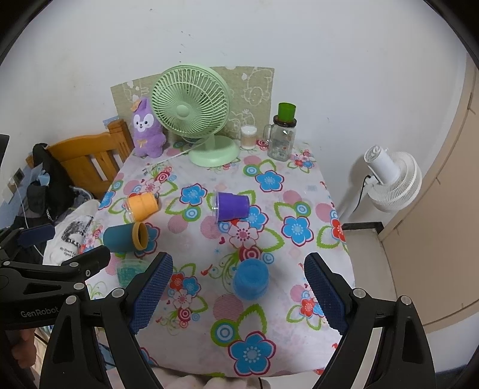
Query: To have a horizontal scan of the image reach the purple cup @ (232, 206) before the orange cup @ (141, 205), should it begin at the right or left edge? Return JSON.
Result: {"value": "right"}
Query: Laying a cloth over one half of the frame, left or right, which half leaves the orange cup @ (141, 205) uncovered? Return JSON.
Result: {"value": "right"}
